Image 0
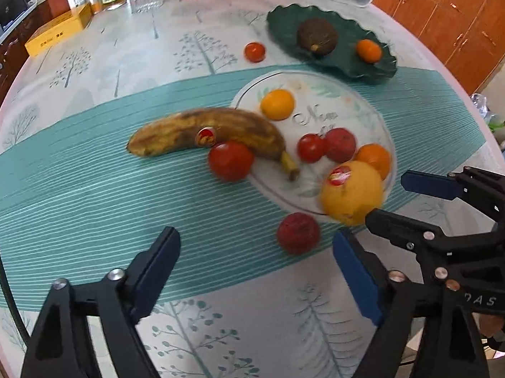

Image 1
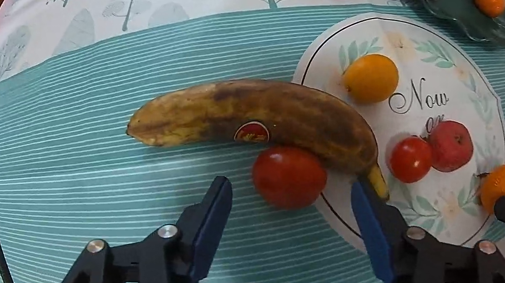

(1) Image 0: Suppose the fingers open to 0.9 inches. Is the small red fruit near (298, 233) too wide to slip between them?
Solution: yep
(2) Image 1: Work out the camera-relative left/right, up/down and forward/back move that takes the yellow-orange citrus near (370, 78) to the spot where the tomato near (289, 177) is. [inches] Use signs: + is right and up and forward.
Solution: [-1.9, -2.1, -1.1]
